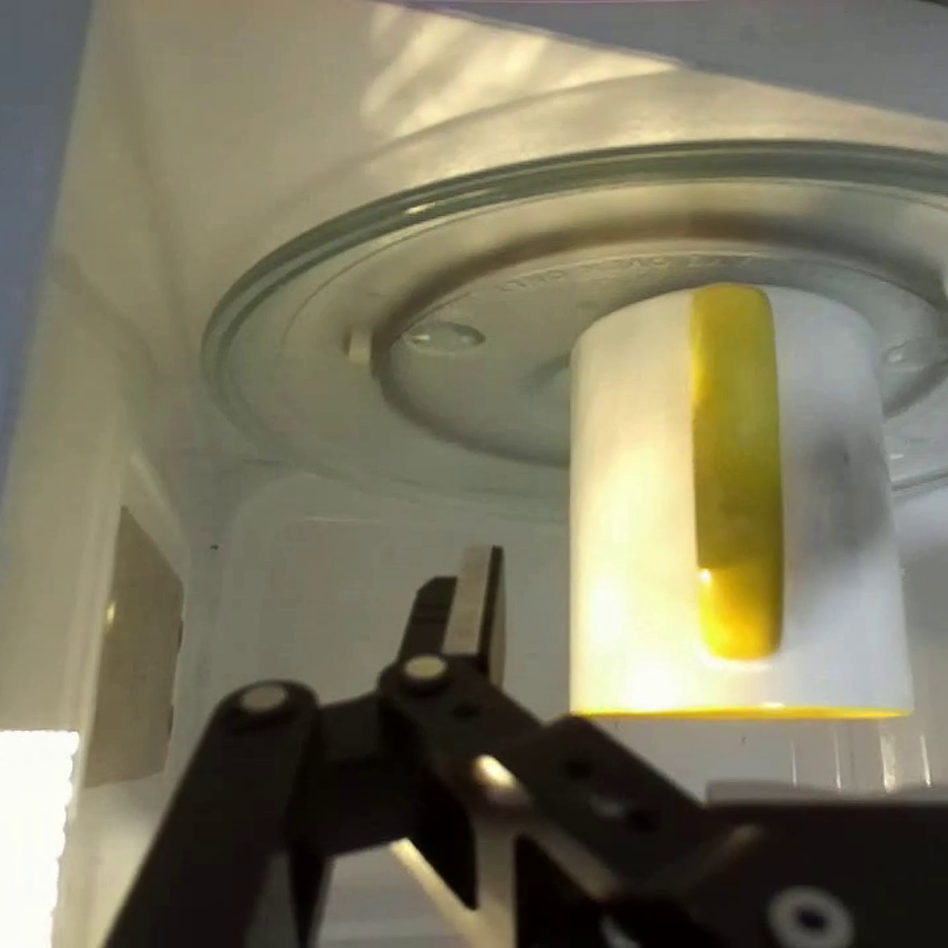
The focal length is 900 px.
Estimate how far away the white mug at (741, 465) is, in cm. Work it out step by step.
Actual size ≈ 10.0 cm
Edges: (741, 285), (741, 718)
Size in the image = 718 − 285 = 433 px
Distance = focal length × actual size / size in the image = 900 × 10.0 / 433 = 20.8 cm
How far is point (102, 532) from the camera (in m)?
0.16
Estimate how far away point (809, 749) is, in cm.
41.4
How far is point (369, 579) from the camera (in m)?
0.39
